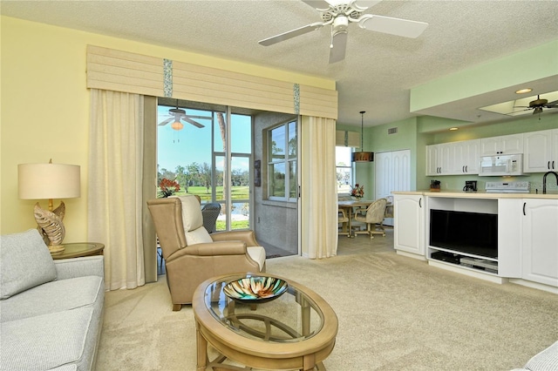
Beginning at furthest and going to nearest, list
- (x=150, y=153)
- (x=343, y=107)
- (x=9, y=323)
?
(x=343, y=107) > (x=150, y=153) > (x=9, y=323)

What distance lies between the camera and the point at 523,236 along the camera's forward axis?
3.21 meters

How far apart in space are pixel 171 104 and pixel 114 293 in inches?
88.9

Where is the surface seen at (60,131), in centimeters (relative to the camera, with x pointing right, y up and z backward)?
(-225, 55, -303)

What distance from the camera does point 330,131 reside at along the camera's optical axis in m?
4.64

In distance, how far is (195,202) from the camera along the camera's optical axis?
3.14 metres

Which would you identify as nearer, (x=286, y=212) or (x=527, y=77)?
(x=527, y=77)

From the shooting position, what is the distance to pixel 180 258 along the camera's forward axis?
2576mm

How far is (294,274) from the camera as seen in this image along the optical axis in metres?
3.64

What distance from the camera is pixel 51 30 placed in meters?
2.98

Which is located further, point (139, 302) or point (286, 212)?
point (286, 212)

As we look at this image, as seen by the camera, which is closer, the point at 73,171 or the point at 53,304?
the point at 53,304

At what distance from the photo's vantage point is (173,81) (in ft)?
11.4

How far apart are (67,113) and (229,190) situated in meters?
2.01

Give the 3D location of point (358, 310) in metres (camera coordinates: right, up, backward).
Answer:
(0.70, -1.10, -2.58)

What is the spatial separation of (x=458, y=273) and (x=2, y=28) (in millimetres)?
5631

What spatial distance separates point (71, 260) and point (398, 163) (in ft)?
23.8

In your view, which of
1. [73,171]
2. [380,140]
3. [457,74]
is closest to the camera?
[73,171]

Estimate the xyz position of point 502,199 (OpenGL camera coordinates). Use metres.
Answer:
(2.54, -0.16, -3.35)

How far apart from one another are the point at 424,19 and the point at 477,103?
2.15m

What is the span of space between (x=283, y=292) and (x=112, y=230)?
2272 millimetres

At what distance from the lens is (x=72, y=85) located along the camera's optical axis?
307 centimetres

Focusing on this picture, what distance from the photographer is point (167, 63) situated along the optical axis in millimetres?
3445
